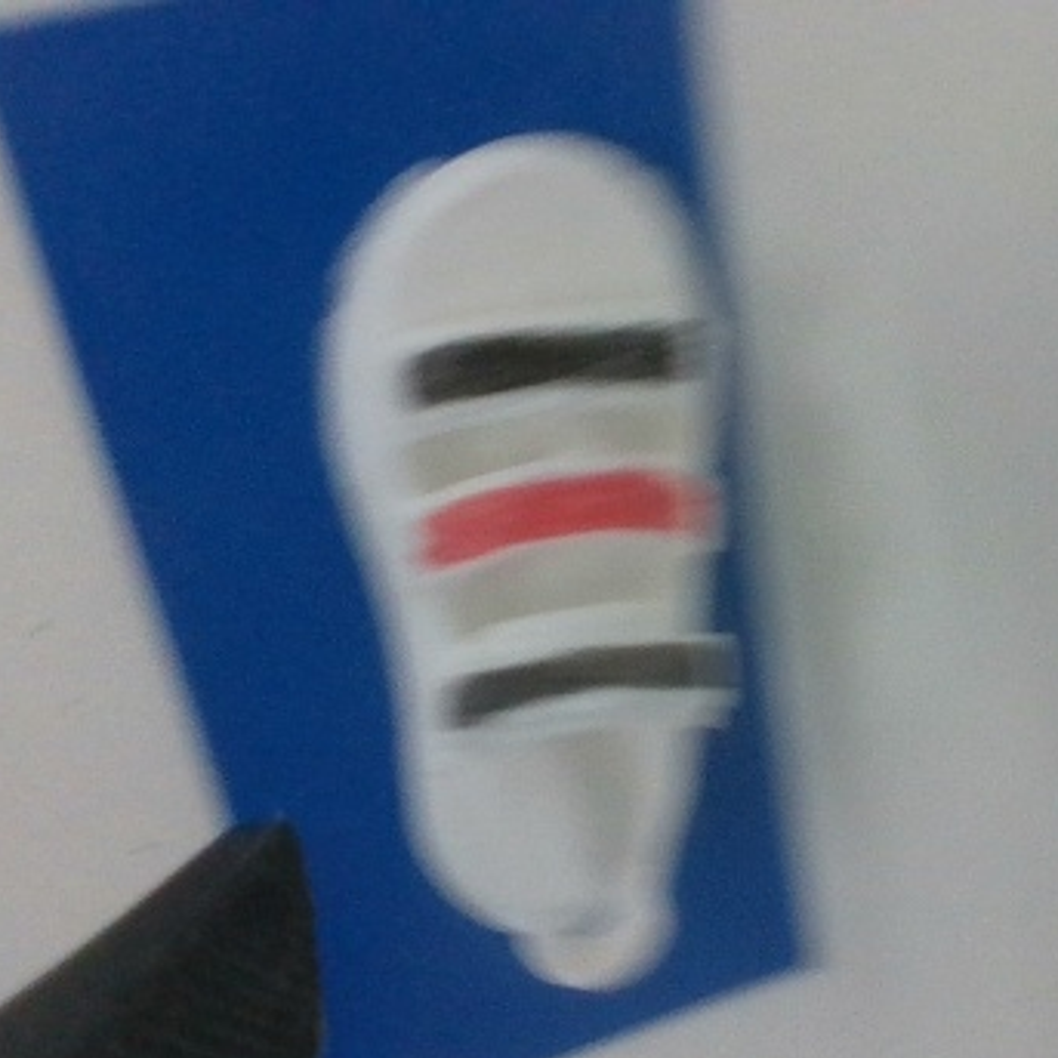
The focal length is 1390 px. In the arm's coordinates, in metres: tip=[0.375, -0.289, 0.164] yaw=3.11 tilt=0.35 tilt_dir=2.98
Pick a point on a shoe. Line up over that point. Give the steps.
Shoe: pixel (541, 529)
Where the gripper would land: (516, 545)
Error right in the picture: about 0.004 m
Error up in the picture: about 0.002 m
Picture right, in the arm's axes = (cos(yaw), sin(yaw)) = (cos(3.11), sin(3.11)) = (-1.000, 0.032)
Picture up, in the arm's axes = (-sin(yaw), cos(yaw)) = (-0.032, -1.000)
Move = error right * picture right + error up * picture up = 0.004 * (-1.000, 0.032) + 0.002 * (-0.032, -1.000) = (-0.004, -0.002) m
New position = tip + move = (0.375, -0.289) + (-0.004, -0.002) = (0.371, -0.291) m
Length of the move = sqrt((-0.004)^2 + (-0.002)^2) = 0.004 m
Lined up to begin with (within 0.02 m)? 0.004 < 0.02, so yes
